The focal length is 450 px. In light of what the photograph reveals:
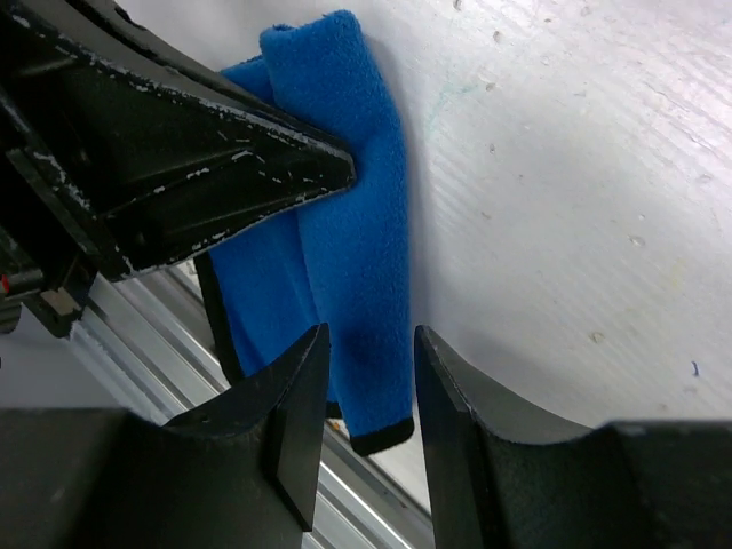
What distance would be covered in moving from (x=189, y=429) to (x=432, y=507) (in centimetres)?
6.8

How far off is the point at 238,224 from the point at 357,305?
0.168 feet

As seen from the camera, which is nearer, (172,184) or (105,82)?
(105,82)

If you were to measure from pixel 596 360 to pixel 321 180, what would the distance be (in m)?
0.12

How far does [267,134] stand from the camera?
134 mm

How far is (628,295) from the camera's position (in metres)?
0.15

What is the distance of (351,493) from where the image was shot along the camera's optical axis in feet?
0.74

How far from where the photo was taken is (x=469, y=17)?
15.0 cm

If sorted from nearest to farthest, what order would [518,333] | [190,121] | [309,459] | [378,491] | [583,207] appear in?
[309,459], [190,121], [583,207], [518,333], [378,491]

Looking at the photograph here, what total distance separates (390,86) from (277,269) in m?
0.09

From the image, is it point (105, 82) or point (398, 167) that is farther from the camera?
point (398, 167)

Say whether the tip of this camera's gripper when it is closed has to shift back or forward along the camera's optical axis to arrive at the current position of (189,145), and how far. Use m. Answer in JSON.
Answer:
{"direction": "back", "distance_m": 0.020}

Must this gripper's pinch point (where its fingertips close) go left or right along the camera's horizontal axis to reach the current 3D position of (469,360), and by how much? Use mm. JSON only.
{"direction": "right", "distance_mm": 40}

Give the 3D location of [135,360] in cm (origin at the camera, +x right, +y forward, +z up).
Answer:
(-14.9, 27.8, -4.9)

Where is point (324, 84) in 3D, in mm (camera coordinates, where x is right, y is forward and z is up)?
(-17, 147, 65)

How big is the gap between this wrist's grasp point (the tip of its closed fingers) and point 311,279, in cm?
3.7

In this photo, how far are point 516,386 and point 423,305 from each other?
0.05 m

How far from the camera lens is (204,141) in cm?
13.0

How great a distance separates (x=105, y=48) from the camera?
0.11 meters

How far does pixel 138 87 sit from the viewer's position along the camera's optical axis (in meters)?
0.12

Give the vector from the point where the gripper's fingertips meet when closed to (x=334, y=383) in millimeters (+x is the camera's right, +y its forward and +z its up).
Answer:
(-14, 26, -22)

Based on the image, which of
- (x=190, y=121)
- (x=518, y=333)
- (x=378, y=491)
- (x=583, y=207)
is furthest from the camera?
(x=378, y=491)

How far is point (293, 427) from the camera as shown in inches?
3.29

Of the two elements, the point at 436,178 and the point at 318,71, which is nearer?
the point at 318,71

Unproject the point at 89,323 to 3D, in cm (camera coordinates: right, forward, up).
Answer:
(-18.5, 28.9, -2.7)

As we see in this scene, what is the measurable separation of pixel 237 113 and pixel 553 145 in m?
0.10

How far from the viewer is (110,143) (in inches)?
4.81
